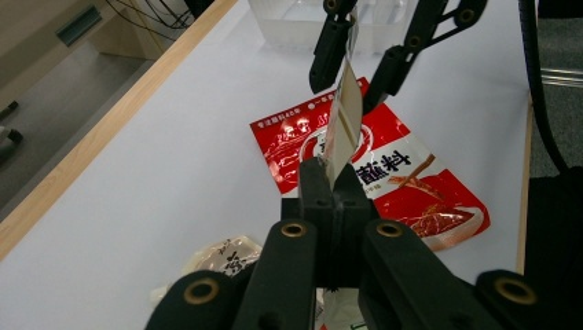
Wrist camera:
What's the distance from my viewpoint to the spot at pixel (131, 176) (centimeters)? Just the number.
38

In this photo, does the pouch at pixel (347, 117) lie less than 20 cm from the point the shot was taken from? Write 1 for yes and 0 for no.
1

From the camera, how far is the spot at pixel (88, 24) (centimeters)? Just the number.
129

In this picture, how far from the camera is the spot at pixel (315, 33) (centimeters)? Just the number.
42

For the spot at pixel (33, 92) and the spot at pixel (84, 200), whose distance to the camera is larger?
spot at pixel (33, 92)

